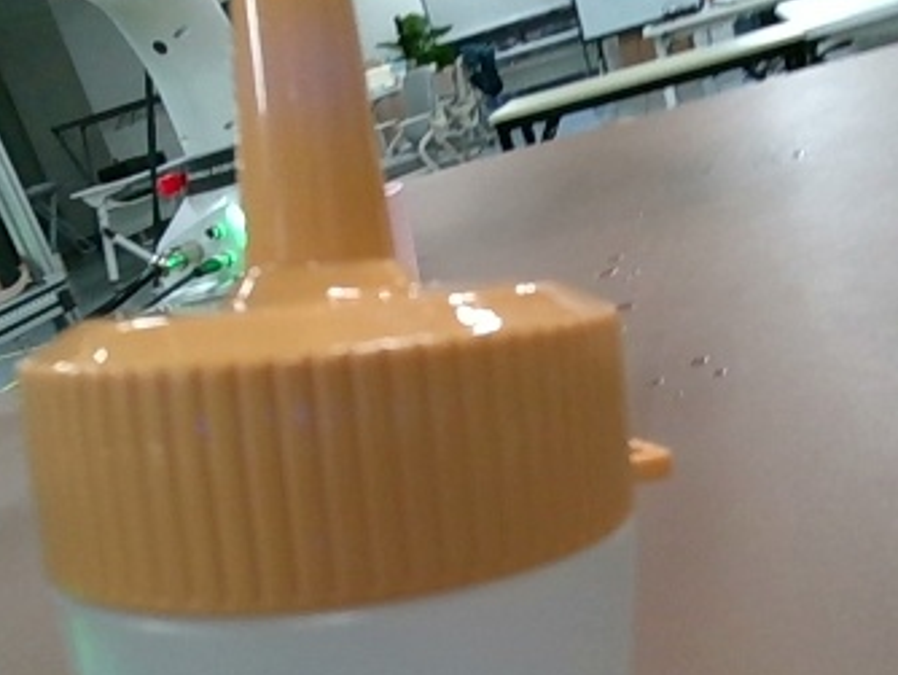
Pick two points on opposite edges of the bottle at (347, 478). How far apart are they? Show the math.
True size ≈ 5.9 cm
Endpoints: (37, 490), (631, 468)
Size in the image = sqrt((631 - 37)^2 + (490 - 468)^2) = 594 px
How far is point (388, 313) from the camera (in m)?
0.095
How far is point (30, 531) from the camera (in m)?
0.584
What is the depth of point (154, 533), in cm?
9.3
